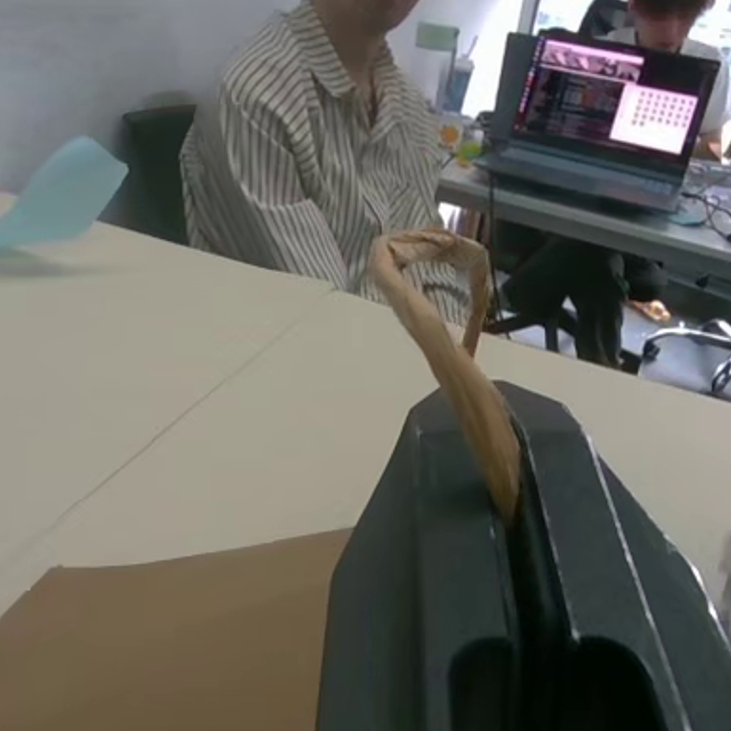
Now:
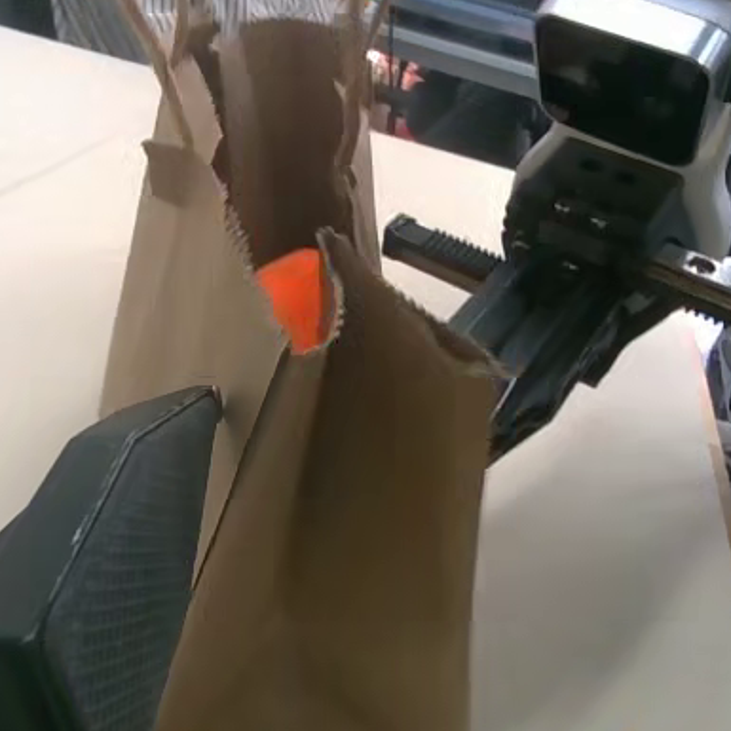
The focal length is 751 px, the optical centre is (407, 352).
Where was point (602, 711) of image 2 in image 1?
out of view
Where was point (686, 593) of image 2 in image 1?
out of view
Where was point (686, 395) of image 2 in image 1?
out of view
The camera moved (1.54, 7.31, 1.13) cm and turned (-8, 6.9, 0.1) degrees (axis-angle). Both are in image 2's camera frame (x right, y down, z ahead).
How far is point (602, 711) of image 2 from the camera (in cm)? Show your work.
In image 1: out of view, so can't triangulate
Estimated depth ~ 22.9 cm
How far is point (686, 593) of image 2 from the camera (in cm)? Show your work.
In image 1: out of view, so can't triangulate
Estimated depth ~ 28.3 cm
